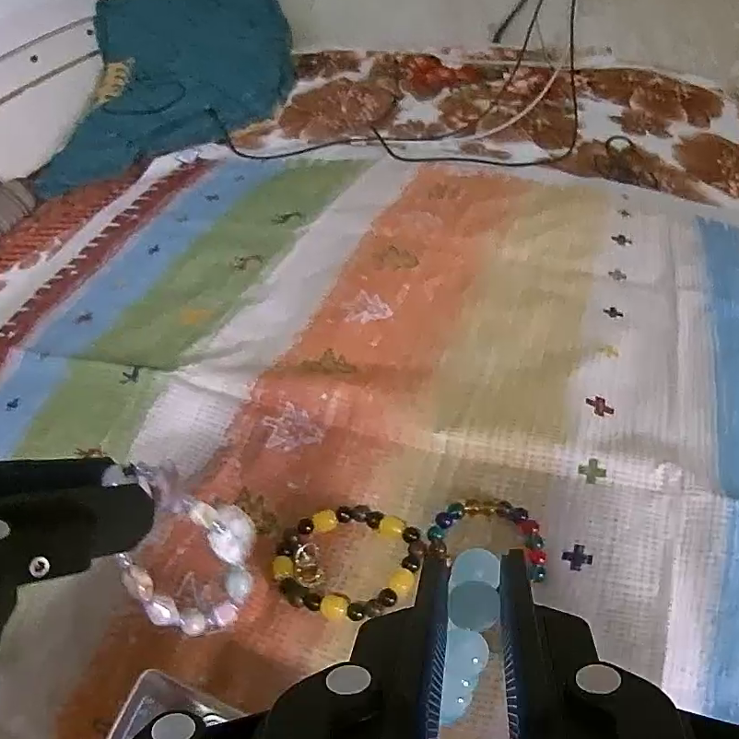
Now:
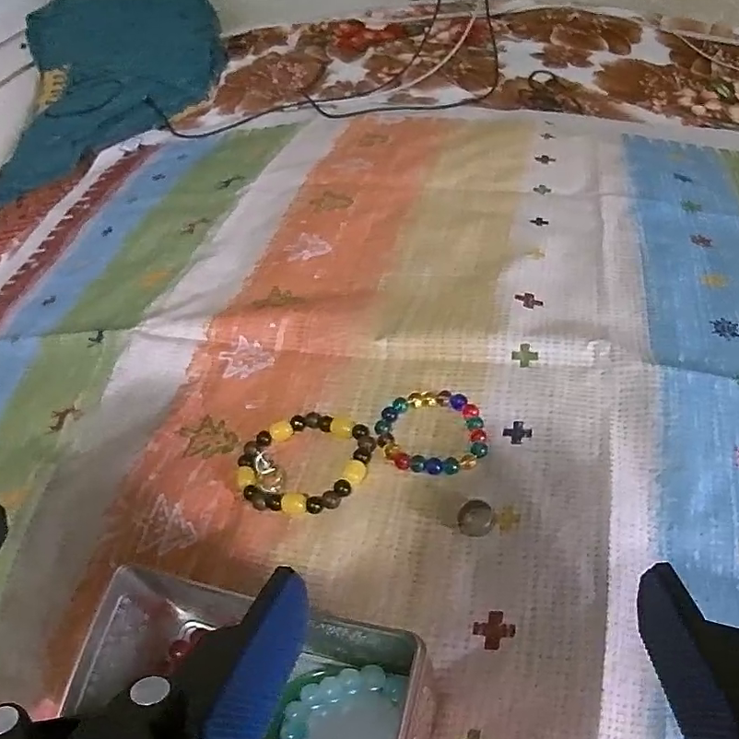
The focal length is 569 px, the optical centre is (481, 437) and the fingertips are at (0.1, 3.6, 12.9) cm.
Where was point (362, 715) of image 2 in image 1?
out of view
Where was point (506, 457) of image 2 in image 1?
[564, 584]
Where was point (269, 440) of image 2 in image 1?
[311, 530]
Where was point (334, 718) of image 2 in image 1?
out of view
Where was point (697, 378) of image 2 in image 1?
out of view
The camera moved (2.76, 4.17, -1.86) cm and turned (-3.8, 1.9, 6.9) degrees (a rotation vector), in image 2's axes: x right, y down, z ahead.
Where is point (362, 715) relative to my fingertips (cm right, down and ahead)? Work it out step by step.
Same point in image 1: out of view, so can't triangulate
Depth by eye: about 22.6 cm
Right of the camera: about -5.3 cm
Down from the camera: about 12.3 cm
Offset = (right, down, depth) - fingertips = (-5.3, 12.3, 22.6) - (0.1, 3.6, 12.9) = (-5.4, 8.7, 9.7) cm
If I closed now, would that point be between the fingertips? no
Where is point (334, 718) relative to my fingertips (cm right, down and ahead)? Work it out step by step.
Same point in image 1: out of view, so can't triangulate
Depth by eye: about 22.6 cm
Right of the camera: about -6.6 cm
Down from the camera: about 12.6 cm
Offset = (right, down, depth) - fingertips = (-6.6, 12.6, 22.6) - (0.1, 3.6, 12.9) = (-6.7, 9.0, 9.7) cm
If I closed now, would that point be between the fingertips? no
